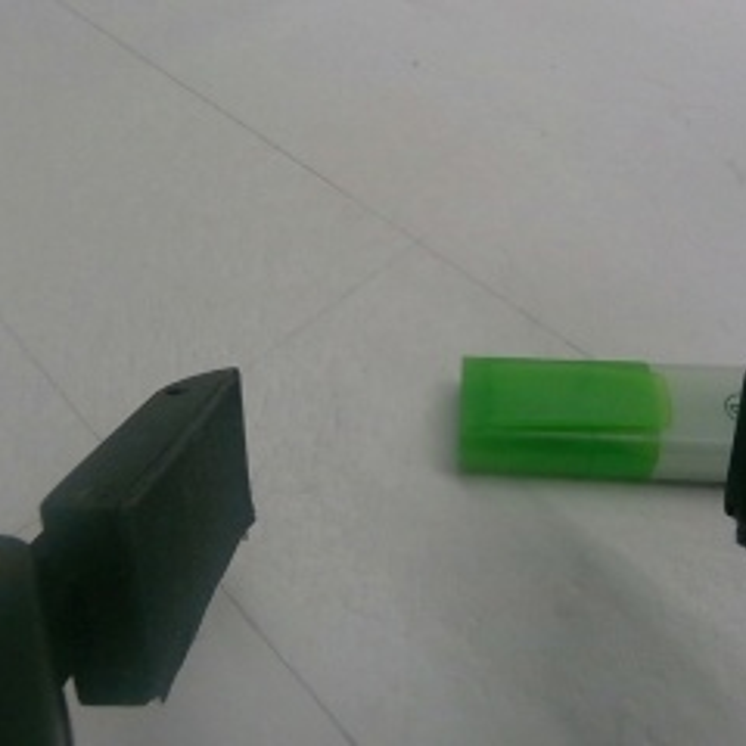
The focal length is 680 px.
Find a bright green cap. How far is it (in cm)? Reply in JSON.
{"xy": [564, 418], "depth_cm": 13.7}
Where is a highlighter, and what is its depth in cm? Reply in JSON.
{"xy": [623, 421], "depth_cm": 13.6}
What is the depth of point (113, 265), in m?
0.182
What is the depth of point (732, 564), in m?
0.134
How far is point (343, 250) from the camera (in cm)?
18.5
